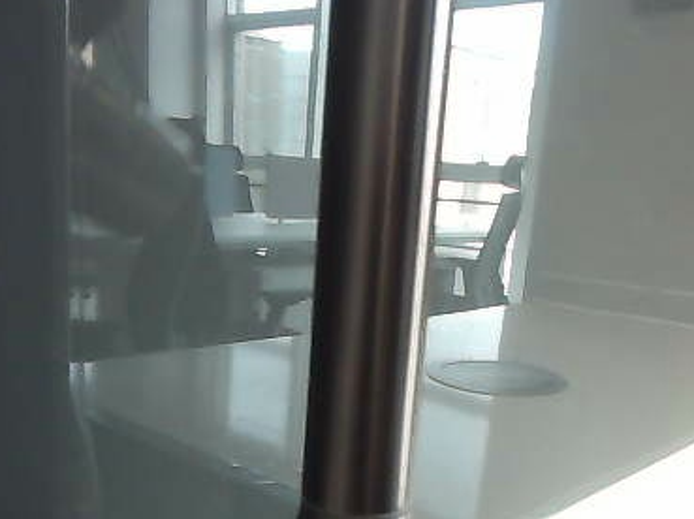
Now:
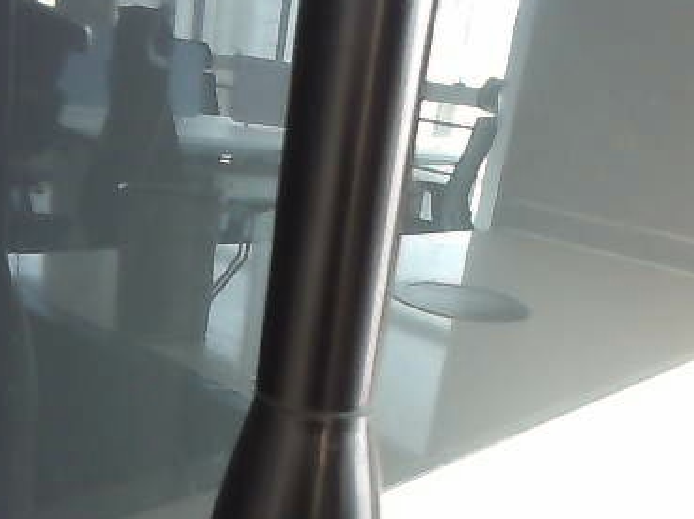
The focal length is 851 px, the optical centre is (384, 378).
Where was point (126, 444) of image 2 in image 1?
out of view
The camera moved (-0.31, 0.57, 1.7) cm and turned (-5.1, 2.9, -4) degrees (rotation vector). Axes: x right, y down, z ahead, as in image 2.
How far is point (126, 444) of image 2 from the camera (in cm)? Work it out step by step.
Same point in image 1: out of view, so can't triangulate
Depth by eye ≈ 22.8 cm
